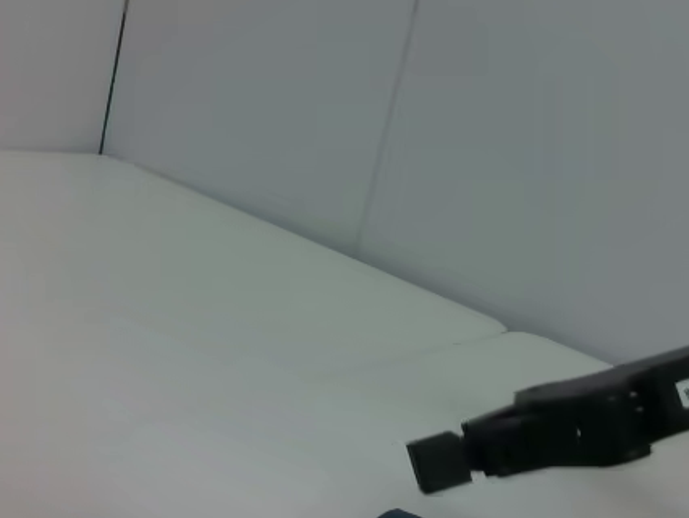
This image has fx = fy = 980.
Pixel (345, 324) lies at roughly 80.4 centimeters from the camera.
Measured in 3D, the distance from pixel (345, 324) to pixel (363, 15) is 36.7 centimeters.
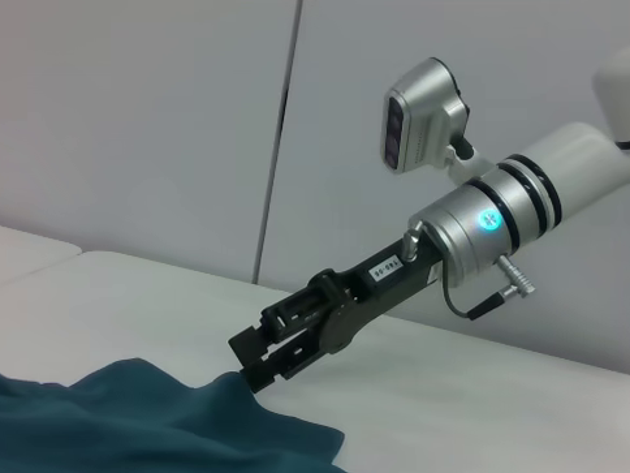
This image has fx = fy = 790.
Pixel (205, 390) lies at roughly 51.7 centimeters from the camera.
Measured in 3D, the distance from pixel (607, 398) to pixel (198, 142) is 45.4 centimeters.
